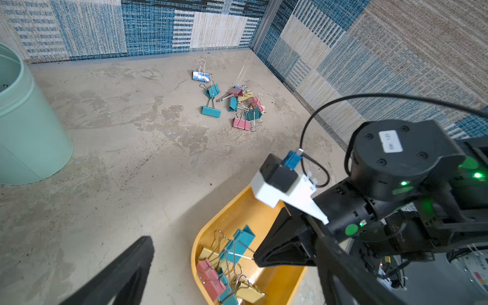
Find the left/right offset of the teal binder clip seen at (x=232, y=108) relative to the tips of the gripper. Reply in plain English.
0.4 inches left or so.
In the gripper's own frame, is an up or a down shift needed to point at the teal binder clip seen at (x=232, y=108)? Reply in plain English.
Go down.
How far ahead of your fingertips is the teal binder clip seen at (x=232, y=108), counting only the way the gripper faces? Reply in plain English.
Roughly 16.9 inches.
